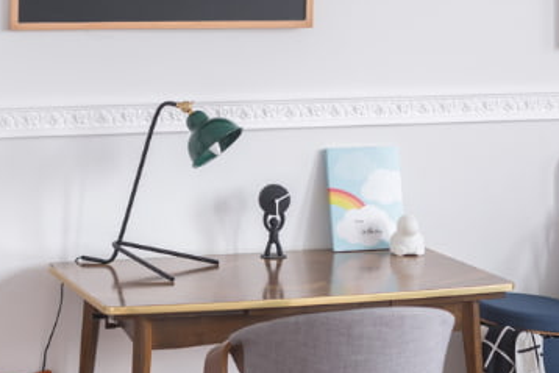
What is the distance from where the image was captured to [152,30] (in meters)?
3.82

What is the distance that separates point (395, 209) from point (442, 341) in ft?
3.82

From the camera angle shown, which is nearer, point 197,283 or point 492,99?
point 197,283

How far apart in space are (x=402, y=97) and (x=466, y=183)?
351mm

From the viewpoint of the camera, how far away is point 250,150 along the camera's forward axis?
3.96 m

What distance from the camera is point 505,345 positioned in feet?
12.6

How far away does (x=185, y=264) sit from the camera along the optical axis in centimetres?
375

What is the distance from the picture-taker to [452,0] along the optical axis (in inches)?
160

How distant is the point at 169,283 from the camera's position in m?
3.49

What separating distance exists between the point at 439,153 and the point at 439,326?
133 centimetres

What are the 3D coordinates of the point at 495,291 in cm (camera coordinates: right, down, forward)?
(56, 27, 348)

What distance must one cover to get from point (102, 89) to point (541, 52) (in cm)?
138

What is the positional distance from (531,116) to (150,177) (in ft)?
3.98

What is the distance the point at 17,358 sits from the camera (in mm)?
3847

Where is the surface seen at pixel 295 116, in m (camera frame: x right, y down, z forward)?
(0.05, -0.21, 3.97)

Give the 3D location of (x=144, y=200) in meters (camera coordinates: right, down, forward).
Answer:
(-0.39, 0.04, 3.88)

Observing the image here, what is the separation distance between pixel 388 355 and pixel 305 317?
0.19m

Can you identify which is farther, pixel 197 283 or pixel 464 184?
pixel 464 184

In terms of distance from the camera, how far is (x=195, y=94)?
3.88 metres

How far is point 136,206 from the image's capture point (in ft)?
12.7
